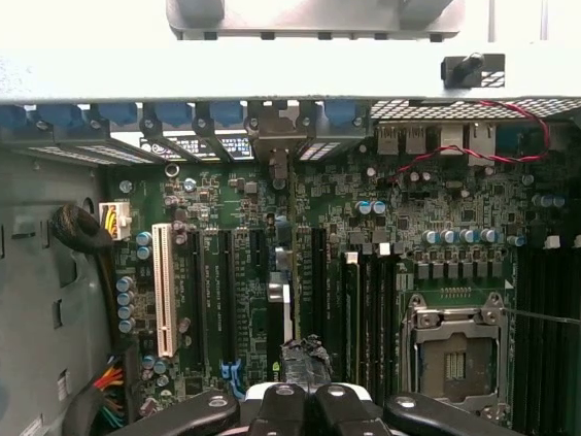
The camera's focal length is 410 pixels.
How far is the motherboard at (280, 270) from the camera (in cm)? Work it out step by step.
True size ≈ 27.6 cm
Opposite edges: (115, 267), (519, 276)
Apparent size = √((519 - 115)² + (276 - 267)²) = 404 px
Distance from the camera = focal length · true size / apparent size = 410 · 27.6 / 404 = 28.0 cm
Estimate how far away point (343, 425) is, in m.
0.090
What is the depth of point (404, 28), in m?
0.282
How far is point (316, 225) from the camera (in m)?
0.272
